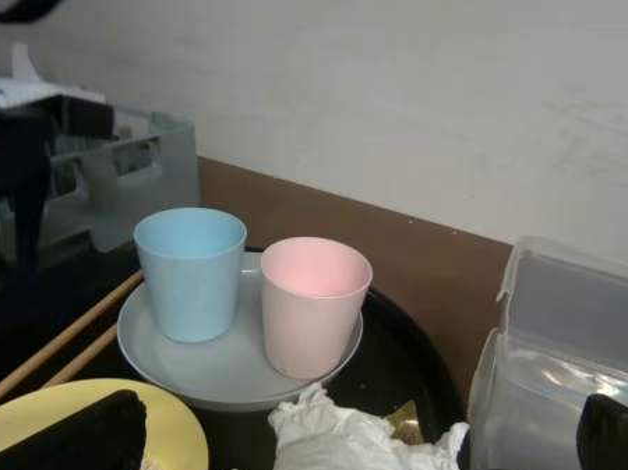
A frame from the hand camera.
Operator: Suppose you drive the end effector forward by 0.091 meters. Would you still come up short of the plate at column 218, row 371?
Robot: Yes.
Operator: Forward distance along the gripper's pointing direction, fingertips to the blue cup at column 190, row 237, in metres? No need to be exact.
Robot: 0.25 meters.
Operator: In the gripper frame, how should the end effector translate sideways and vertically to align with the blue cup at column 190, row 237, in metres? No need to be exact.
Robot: Left 0.13 meters; down 0.07 meters.
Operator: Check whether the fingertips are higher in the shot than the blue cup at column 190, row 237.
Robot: No.
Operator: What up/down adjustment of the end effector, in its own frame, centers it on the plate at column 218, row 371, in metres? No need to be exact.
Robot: Down 0.15 meters.
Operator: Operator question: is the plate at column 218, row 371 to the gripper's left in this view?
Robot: Yes.
